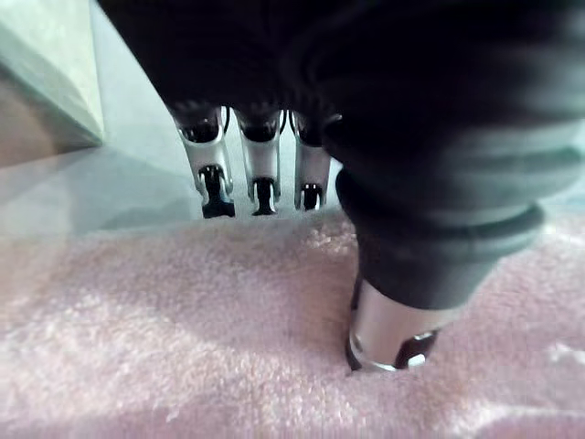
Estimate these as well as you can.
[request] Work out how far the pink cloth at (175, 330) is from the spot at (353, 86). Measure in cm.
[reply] Approx. 9.8 centimeters
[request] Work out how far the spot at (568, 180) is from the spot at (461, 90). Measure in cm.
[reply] Approx. 2.8 centimeters
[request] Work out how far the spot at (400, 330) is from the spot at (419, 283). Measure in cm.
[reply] Approx. 1.9 centimeters
